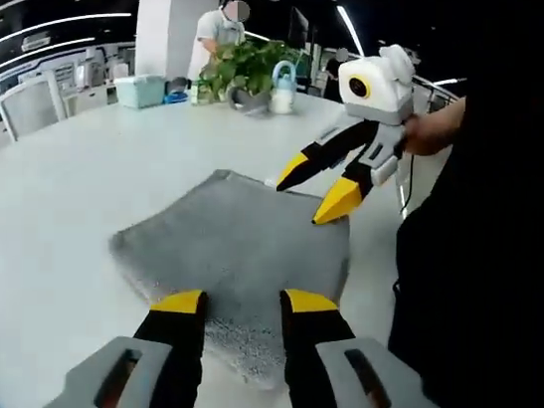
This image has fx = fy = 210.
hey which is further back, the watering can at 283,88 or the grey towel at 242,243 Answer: watering can
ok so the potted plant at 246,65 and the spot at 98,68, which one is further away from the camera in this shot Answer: spot at 98,68
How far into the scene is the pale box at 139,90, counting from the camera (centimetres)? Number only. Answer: 59.4
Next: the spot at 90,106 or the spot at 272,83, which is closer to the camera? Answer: spot at 272,83
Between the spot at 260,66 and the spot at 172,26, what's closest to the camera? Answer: spot at 260,66
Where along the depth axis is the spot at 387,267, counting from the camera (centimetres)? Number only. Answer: 21.3
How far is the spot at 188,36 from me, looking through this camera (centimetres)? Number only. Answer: 232.2
